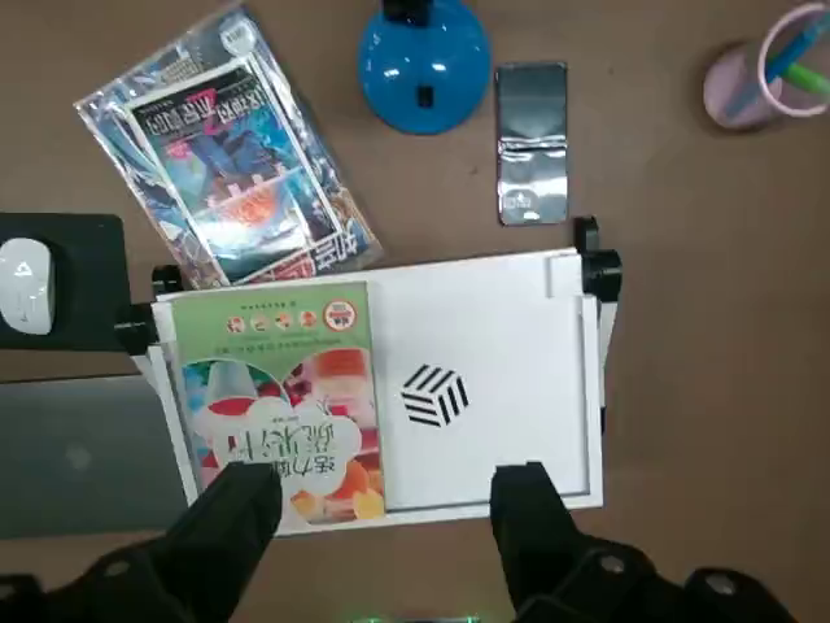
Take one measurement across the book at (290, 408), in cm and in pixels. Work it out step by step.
Actual span: about 19.0 cm
Opposite edges: (181, 417), (375, 401)
Span in the image = sqrt((375 - 181)^2 + (417 - 401)^2) = 195 px
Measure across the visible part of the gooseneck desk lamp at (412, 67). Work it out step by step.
Actual span: about 13.5 cm
Opposite edges: (359, 67), (489, 67)
Span in the image = 489 - 359 = 130 px
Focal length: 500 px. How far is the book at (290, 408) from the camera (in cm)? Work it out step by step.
Distance from the camera = focal length * actual span / span in the image = 500 * 19.0 / 195 = 48.7 cm
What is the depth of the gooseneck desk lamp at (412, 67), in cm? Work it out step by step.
Distance from the camera = focal length * actual span / span in the image = 500 * 13.5 / 130 = 51.9 cm
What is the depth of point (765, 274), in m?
0.571
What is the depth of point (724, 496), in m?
0.635
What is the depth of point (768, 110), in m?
0.467
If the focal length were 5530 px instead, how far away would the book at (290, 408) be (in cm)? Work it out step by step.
Distance from the camera = focal length * actual span / span in the image = 5530 * 19.0 / 195 = 538.8 cm
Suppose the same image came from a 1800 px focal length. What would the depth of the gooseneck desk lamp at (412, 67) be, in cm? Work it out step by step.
Distance from the camera = focal length * actual span / span in the image = 1800 * 13.5 / 130 = 186.9 cm
